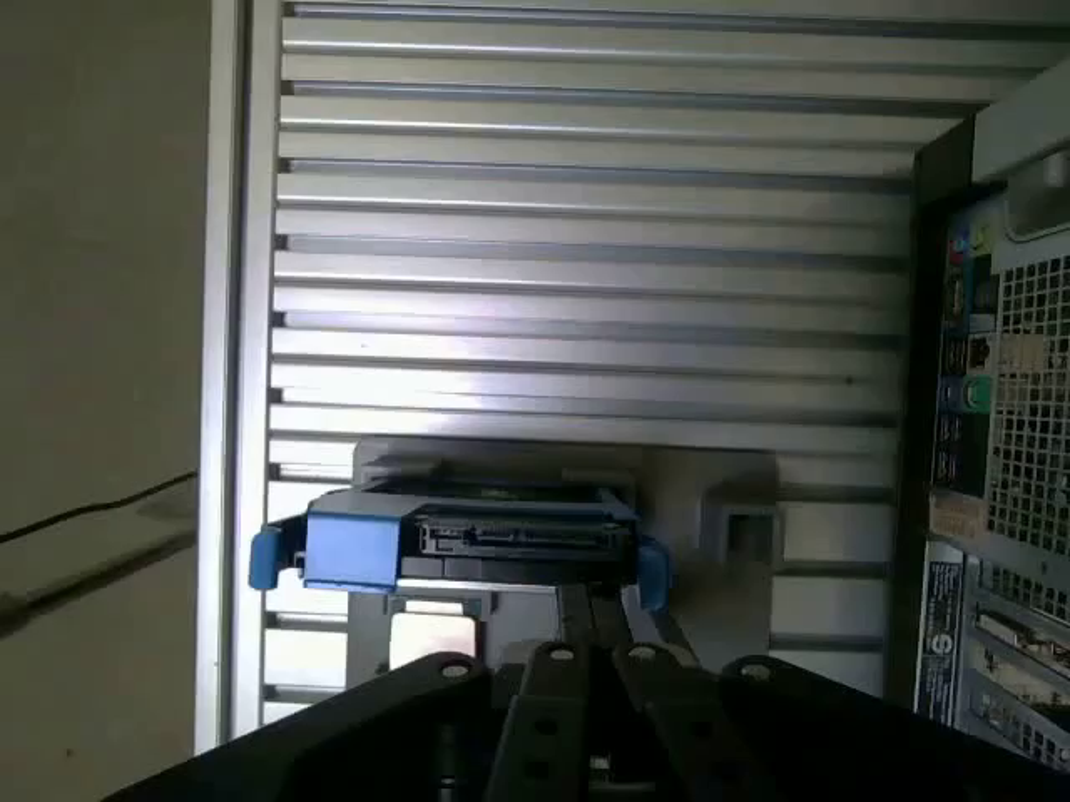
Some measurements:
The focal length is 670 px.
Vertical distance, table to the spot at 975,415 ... 5.4 centimetres
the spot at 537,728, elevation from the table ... 25.3 centimetres
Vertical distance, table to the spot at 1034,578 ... 9.3 centimetres
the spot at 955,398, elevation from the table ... 3.8 centimetres
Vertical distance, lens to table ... 34.3 centimetres
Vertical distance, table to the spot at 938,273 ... 1.9 centimetres
